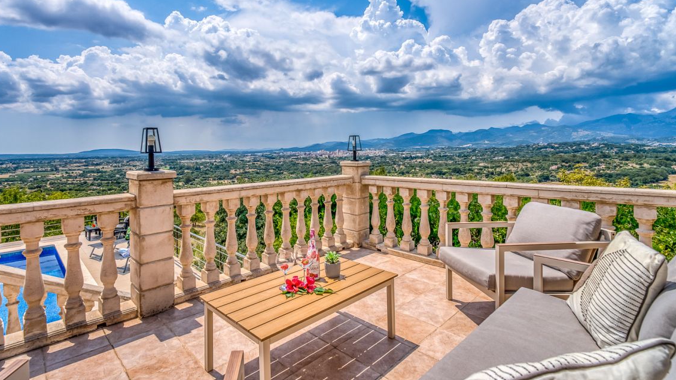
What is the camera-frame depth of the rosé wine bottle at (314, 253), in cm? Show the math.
Edge pixels: (312, 229), (313, 277)
True size parallel to the image plane ≈ 38.0 cm
Size in pixels = sqrt((313 - 312)^2 + (277 - 229)^2) = 48 px
Focal length ≈ 310 px
Depth = focal length * true size / size in pixels = 310 * 38.0 / 48 = 245.4 cm
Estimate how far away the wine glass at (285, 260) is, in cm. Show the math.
Edge pixels: (282, 246), (284, 275)
True size parallel to the image plane ≈ 38.2 cm
Size in pixels = sqrt((284 - 282)^2 + (275 - 246)^2) = 29 px
Depth = focal length * true size / size in pixels = 310 * 38.2 / 29 = 408.3 cm
